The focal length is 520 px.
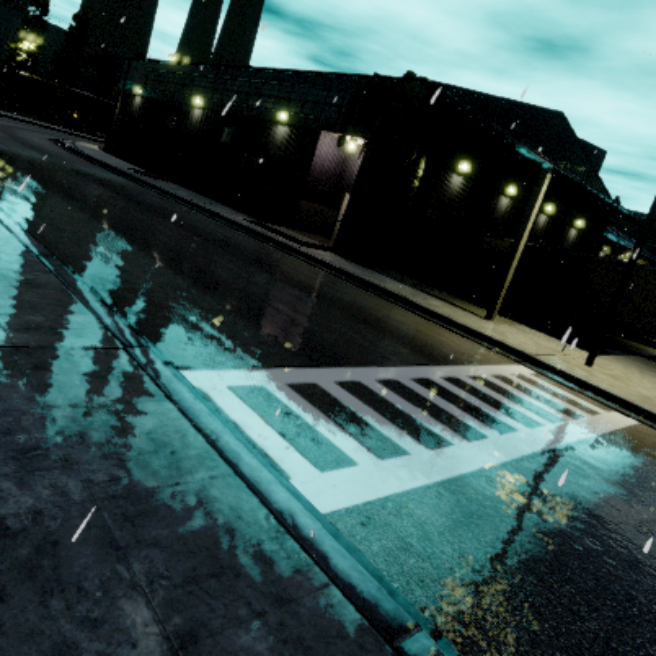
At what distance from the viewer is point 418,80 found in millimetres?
20339

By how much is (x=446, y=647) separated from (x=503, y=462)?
13.4 feet

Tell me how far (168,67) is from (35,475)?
1481 inches

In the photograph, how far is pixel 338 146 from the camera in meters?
23.2

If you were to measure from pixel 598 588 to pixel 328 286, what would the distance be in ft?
38.4

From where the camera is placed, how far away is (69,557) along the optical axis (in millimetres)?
3244

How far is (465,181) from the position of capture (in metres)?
24.9

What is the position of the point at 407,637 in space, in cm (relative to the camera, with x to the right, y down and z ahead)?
(48, 195, 371)

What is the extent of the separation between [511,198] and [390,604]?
2772cm

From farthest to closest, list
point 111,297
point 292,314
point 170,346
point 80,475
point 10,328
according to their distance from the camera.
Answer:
point 292,314 → point 111,297 → point 170,346 → point 10,328 → point 80,475

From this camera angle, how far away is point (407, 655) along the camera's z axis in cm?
355

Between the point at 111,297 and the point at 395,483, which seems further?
the point at 111,297

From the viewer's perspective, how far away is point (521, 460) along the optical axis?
8114 mm

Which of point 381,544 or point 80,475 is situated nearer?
point 80,475

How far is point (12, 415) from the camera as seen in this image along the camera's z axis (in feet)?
14.0

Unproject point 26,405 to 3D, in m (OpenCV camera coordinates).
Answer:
(-2.64, 0.66, 4.47)

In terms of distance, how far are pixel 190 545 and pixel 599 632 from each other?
362 centimetres

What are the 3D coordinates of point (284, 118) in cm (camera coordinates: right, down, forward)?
(-225, -1086, 2564)

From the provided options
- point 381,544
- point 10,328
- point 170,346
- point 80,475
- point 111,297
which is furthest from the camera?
point 111,297

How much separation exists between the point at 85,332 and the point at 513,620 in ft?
17.2

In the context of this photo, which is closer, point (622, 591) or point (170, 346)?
point (622, 591)

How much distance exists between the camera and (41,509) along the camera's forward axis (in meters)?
3.49

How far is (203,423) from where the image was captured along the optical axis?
206 inches
